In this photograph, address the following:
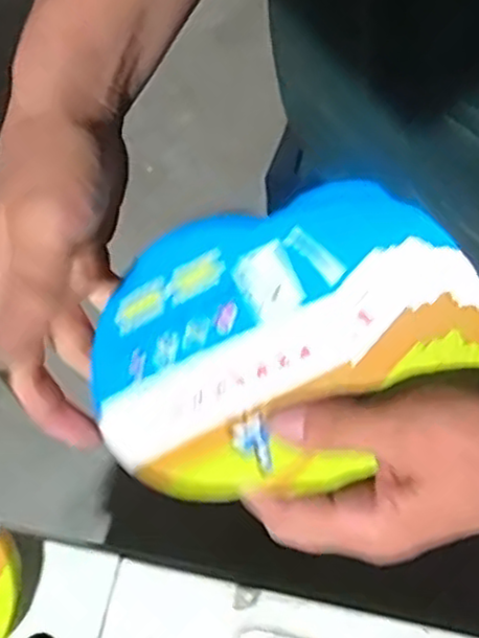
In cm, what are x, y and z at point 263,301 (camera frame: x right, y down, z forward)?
(1.0, -0.7, 30.5)

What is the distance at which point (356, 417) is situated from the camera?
274mm

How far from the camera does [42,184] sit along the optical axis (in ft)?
0.878

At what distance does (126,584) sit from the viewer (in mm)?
423

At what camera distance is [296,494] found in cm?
28.5

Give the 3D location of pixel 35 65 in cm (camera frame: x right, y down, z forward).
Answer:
(-7.7, -9.6, 28.7)

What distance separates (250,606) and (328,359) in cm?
19.6

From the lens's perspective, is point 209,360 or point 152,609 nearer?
point 209,360

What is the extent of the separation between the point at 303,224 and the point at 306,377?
0.218ft

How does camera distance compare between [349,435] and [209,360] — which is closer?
[349,435]

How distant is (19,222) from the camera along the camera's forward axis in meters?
0.260

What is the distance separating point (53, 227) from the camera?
0.261 m

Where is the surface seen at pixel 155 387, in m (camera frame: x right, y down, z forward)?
(-0.035, 0.029, 0.305)

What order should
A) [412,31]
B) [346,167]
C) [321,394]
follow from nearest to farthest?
[412,31] → [321,394] → [346,167]

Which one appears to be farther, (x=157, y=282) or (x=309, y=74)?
(x=157, y=282)

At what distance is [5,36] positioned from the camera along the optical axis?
4.997ft

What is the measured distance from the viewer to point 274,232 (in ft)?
1.027

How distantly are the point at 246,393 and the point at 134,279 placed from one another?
74 mm

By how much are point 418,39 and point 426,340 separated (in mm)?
126

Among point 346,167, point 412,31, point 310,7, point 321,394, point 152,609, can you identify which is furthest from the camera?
point 152,609

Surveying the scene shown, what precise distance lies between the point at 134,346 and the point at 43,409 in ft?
0.162

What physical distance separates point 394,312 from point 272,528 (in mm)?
104

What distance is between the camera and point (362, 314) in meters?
0.299
